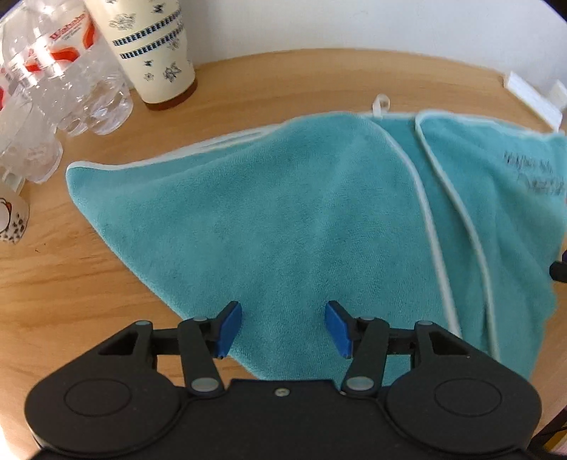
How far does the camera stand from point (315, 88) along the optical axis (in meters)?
0.255

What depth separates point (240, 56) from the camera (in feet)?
0.929

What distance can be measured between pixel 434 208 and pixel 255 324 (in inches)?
6.72

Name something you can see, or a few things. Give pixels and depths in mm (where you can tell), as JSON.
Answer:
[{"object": "small mug", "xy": [11, 219]}, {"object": "round wooden table", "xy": [71, 283], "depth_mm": 184}, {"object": "teal towel", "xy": [284, 219], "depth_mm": 194}, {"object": "cream patterned cup", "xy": [156, 50], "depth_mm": 190}]

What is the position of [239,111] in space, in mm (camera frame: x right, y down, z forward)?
(-46, -128, 243)

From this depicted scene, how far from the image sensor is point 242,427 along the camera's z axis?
0.045 m

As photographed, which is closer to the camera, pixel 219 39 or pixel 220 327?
pixel 220 327

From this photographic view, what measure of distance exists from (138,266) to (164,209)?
0.050 meters

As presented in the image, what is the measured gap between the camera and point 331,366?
15.9cm

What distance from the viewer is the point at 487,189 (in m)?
0.203

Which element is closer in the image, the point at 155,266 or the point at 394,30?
the point at 155,266

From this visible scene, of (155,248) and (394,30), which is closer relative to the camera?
(155,248)

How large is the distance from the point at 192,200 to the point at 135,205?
2.12 inches

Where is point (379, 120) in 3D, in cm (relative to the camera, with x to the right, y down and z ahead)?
(9.4, -11.9, 23.6)

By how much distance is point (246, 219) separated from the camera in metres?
0.195

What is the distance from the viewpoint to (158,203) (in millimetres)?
199

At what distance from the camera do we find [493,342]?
0.155 meters

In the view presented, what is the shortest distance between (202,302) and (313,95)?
22.6cm
